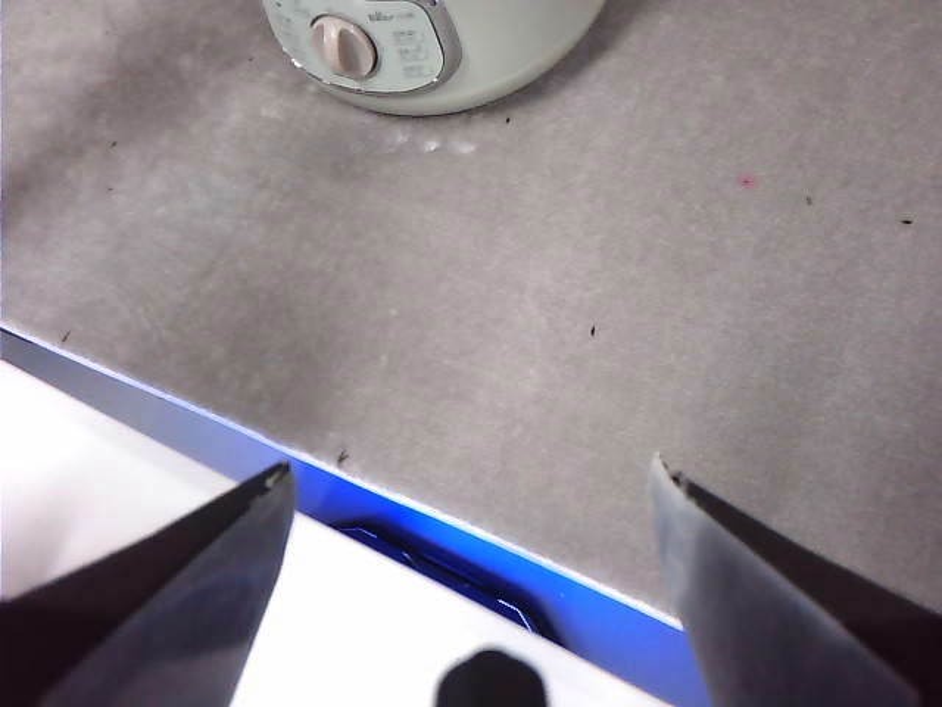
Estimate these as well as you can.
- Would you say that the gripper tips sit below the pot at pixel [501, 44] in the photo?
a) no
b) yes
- b
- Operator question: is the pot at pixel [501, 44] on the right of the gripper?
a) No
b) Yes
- b
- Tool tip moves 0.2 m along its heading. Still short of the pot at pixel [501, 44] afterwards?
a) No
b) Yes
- b
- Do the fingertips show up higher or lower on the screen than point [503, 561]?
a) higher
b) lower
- a
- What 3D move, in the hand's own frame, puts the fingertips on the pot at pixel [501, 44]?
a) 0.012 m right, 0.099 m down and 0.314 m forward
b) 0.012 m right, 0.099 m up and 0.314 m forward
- b
